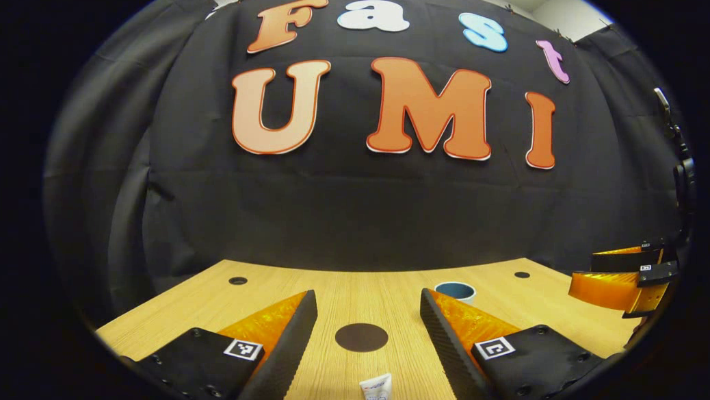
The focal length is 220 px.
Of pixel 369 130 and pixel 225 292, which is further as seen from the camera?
pixel 369 130

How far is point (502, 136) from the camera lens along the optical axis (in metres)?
0.470

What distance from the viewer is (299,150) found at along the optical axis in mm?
494

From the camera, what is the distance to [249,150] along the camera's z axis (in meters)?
0.494

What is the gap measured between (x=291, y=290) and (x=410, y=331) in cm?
25.5

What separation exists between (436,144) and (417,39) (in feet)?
1.247

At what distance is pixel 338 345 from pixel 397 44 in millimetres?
766

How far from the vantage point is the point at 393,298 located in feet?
1.263

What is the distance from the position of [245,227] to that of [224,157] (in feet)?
0.724

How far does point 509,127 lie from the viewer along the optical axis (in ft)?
1.496

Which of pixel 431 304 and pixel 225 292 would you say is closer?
pixel 431 304

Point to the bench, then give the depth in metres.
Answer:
(204, 303), 0.288 metres

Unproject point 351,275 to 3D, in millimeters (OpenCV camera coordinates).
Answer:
(-11, 208, 495)

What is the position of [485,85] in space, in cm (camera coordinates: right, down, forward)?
(35.9, -36.0, 44.1)

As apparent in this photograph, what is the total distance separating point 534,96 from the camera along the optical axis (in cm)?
40.4

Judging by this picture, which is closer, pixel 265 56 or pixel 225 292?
pixel 225 292

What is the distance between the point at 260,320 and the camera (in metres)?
0.092

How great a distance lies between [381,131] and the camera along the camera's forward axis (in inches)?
18.97
